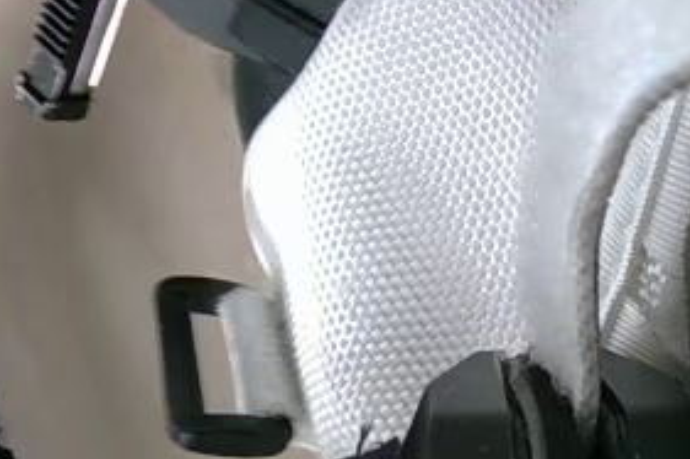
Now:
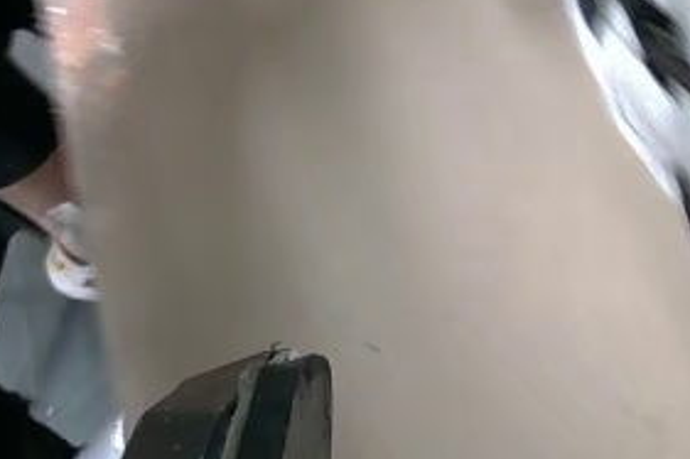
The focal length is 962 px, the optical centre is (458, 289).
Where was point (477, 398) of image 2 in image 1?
out of view
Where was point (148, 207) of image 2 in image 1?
[44, 356]
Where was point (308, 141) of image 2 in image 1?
[146, 271]
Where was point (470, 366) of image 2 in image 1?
out of view
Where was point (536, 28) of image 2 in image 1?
hidden
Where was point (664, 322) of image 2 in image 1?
hidden
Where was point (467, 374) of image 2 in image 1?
out of view
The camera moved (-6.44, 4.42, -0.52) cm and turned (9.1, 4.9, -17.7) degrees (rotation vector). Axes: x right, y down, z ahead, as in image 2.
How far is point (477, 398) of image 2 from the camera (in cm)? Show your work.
In image 1: out of view, so can't triangulate
Estimated depth ≈ 19.5 cm
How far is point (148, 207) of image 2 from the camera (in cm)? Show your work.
In image 1: (44, 356)
Lens distortion: small
Corrected for the turn = (44, 356) rotated by (-9.1, -4.9, 17.7) degrees = (-88, 365)
Disparity in x = -88 − 148 = -236 px
Pixels from centre = -88 − 458 = -546 px
Depth = (focal length × move right − pixels from centre × move ahead) / disparity = (962 × (-6.44) − (-546) × (-0.52)) / (-236) = (-6195.28 − 283.92) / (-236) = -6479.2 / (-236) = 27.5 cm
